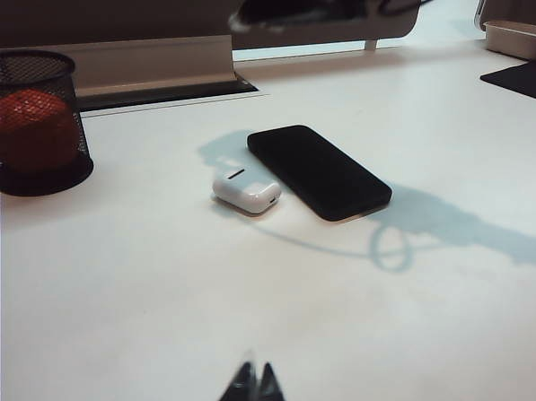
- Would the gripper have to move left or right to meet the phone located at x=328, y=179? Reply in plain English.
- Right, I think.
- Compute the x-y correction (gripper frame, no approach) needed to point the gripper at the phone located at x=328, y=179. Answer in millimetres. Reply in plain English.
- Move 38 mm to the right and 77 mm down.
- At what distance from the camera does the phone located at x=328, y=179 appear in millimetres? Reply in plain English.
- That's 386 mm.
